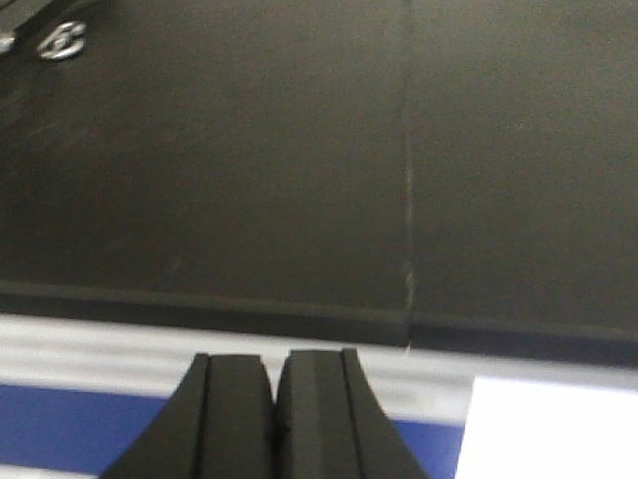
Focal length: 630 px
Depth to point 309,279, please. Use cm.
34.8 cm
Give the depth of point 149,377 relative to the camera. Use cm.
40.7 cm
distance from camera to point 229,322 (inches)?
13.4 in
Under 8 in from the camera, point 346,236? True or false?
false
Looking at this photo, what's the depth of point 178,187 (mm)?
423 mm
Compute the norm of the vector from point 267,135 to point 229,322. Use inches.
7.4 in
